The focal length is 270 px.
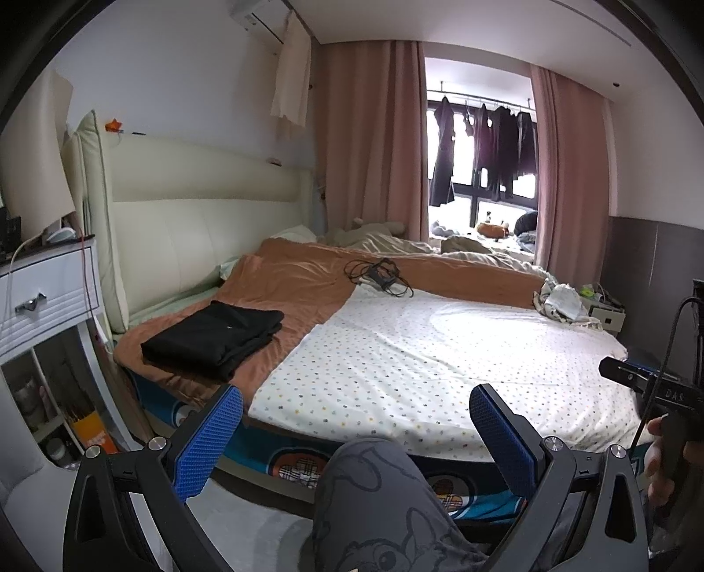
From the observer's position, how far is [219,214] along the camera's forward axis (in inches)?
41.22

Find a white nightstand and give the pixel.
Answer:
(44, 286)

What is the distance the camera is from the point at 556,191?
1449 millimetres

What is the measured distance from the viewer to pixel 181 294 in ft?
2.87

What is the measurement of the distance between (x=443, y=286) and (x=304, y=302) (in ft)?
2.06

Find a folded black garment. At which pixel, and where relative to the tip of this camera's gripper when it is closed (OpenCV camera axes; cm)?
[216, 336], offset (-28.9, 3.2, 38.7)

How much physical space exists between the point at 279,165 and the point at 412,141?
3.114ft

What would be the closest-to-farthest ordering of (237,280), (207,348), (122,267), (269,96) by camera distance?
(207,348) < (122,267) < (237,280) < (269,96)

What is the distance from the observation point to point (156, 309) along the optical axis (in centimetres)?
76.0

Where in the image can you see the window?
(463, 158)

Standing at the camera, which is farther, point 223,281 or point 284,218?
point 284,218

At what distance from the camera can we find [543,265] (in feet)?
5.38

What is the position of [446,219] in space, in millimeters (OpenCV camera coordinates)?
(944, -866, 2535)

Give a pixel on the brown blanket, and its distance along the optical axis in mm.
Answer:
(304,281), 1048 mm

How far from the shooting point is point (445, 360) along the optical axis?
624 mm

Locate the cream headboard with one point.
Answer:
(198, 219)

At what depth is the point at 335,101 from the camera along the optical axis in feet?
5.45

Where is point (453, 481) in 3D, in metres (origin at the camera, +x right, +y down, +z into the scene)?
(0.200, 0.351, 0.432)

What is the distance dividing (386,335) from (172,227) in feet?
2.71

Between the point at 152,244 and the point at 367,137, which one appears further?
the point at 367,137

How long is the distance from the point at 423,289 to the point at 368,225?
2.936 feet

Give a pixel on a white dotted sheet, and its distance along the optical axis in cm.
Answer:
(440, 352), 66.5 cm

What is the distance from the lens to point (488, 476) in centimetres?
40.3
